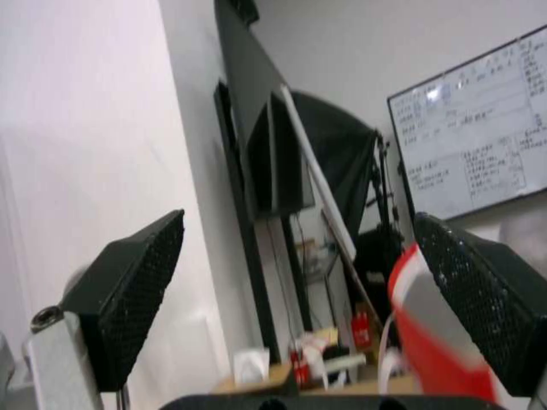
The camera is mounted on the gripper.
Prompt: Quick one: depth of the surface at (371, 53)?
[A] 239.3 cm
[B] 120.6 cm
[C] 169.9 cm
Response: A

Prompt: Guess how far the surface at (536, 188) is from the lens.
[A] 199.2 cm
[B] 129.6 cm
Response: A

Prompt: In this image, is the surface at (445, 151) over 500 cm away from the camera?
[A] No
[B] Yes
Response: A

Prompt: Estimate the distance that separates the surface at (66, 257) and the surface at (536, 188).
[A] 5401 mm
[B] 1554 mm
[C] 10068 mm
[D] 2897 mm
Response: D

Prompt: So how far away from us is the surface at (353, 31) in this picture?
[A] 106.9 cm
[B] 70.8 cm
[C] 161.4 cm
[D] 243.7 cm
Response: D

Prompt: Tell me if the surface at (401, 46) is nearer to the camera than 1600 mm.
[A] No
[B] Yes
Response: A

